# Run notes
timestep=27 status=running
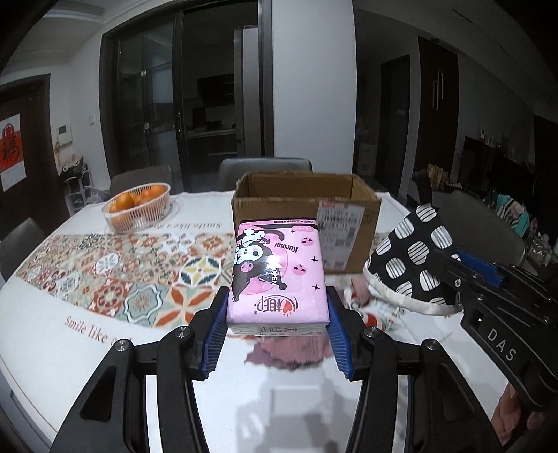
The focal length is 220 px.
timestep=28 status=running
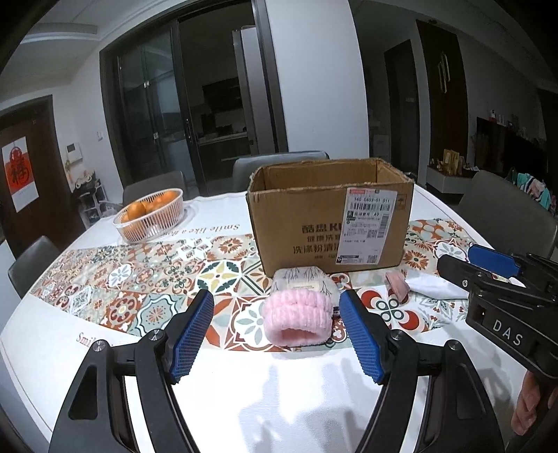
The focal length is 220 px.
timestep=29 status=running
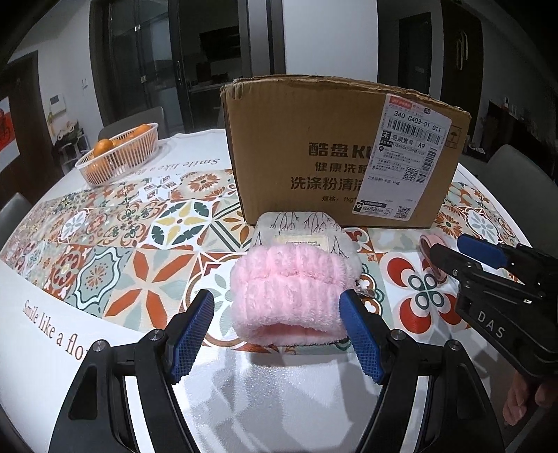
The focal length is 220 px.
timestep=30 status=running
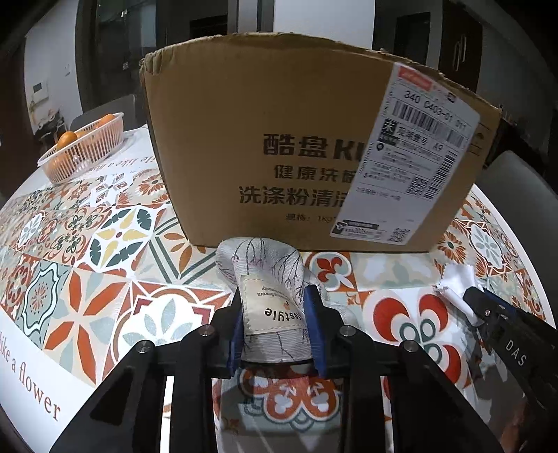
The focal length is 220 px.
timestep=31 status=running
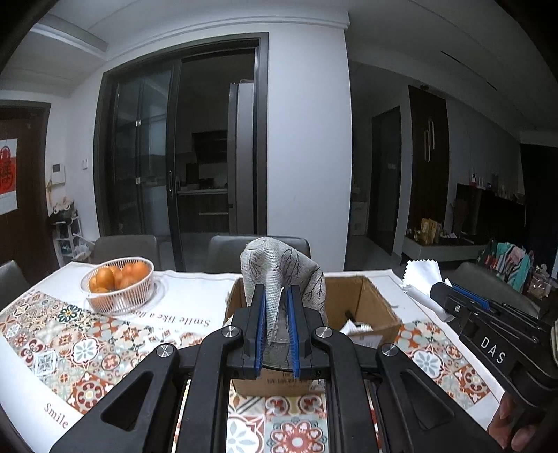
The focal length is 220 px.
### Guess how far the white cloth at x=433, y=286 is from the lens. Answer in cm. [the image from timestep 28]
25.6

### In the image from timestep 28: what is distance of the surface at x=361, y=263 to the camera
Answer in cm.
32.4

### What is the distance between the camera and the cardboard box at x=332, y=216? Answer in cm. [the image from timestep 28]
28.0

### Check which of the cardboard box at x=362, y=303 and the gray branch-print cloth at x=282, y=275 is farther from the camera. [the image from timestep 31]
cardboard box

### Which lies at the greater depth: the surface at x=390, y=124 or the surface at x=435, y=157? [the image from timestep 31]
surface at x=390, y=124

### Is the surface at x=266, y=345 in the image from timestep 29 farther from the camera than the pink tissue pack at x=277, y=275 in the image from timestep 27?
yes

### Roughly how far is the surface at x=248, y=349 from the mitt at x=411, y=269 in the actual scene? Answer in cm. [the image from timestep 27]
22.9

